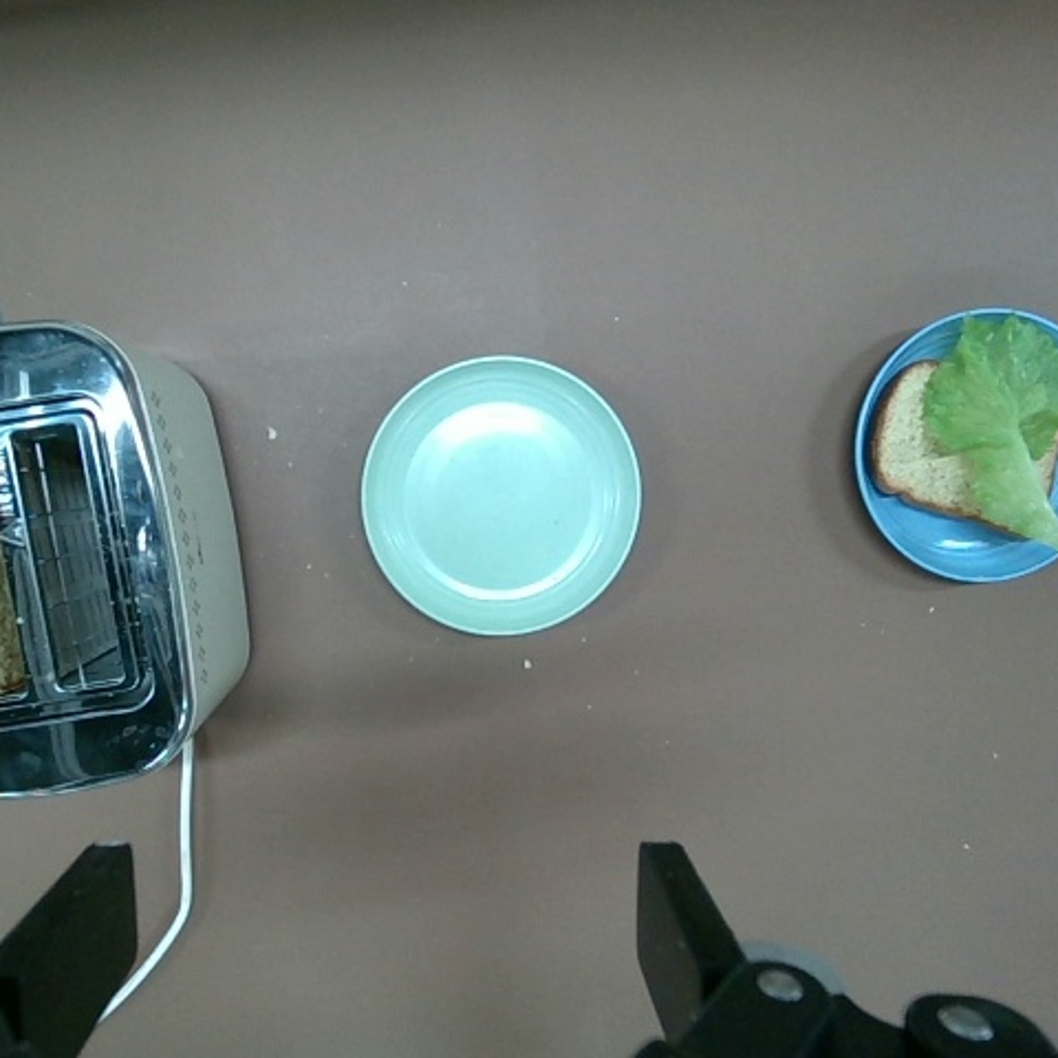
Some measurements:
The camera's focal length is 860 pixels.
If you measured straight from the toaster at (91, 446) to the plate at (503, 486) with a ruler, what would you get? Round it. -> 11 in
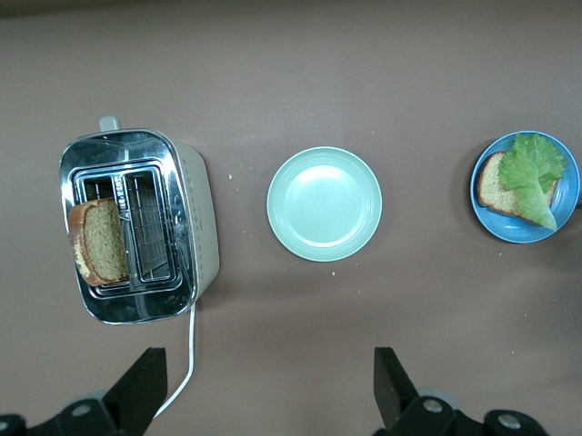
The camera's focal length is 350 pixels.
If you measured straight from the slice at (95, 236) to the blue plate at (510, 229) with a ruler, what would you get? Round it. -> 26 in
